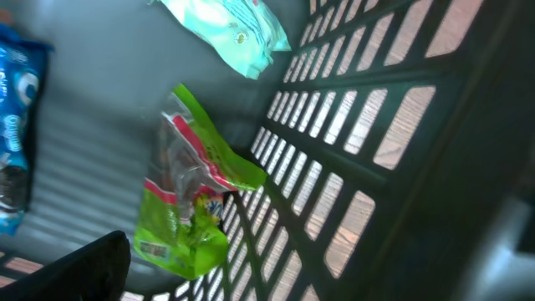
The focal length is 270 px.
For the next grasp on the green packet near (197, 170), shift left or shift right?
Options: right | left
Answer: left
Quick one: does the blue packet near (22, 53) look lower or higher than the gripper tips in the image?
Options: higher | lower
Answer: higher
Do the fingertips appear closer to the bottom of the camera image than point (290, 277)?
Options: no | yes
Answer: no
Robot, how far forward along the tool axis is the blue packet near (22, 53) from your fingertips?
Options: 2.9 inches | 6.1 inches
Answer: 6.1 inches
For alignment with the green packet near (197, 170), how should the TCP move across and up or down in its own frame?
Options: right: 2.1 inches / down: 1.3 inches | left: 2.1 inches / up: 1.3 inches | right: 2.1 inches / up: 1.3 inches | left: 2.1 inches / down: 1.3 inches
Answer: left: 2.1 inches / down: 1.3 inches
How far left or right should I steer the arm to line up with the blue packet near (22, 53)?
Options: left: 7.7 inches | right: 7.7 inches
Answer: left: 7.7 inches
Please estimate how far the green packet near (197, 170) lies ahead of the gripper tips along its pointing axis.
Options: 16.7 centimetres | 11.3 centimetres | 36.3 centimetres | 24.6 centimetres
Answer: 11.3 centimetres
